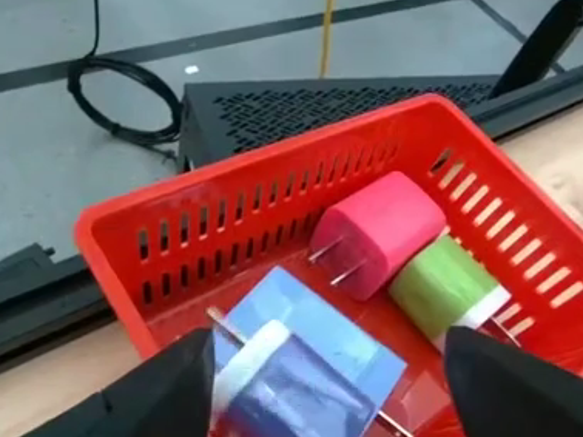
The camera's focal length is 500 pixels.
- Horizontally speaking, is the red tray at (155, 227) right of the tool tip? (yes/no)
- no
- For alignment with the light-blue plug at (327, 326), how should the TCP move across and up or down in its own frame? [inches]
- right: 0.2 in / down: 0.8 in
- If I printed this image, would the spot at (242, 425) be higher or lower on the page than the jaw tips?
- lower
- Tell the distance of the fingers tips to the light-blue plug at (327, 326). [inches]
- 2.1 in
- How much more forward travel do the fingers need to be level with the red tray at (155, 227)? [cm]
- 4.3 cm
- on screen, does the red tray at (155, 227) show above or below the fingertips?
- above
